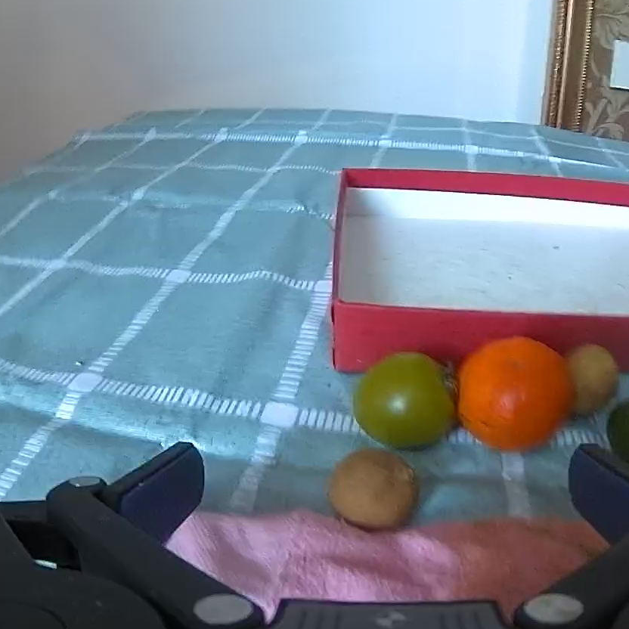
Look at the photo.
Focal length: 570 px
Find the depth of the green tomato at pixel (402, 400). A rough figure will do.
0.19 meters.
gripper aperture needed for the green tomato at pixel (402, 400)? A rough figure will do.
0.03 meters.
